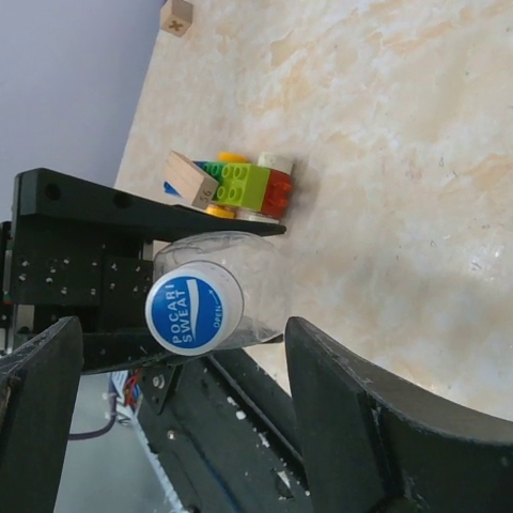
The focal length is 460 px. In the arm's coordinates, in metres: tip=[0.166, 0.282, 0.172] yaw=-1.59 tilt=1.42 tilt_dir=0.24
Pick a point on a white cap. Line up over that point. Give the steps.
White cap: pixel (195, 299)
Where the gripper would land: (195, 325)
Gap right in the image ≈ 0.002 m
Gap up in the image ≈ 0.008 m
Image right, in the arm's axes = (cos(yaw), sin(yaw)) = (cos(-1.59), sin(-1.59)) = (-0.019, -1.000)
Image up, in the arm's axes = (-sin(yaw), cos(yaw)) = (1.000, -0.019)
Move = gap right * image right + gap up * image up = 0.002 * (-0.019, -1.000) + 0.008 * (1.000, -0.019) = (0.008, -0.002) m
New position = tip + move = (0.166, 0.282) + (0.008, -0.002) = (0.174, 0.280) m
Distance to move = sqrt(0.008^2 + (-0.002)^2) = 0.008 m
Lined up to begin with (within 0.02 m)? 0.008 < 0.02, so yes
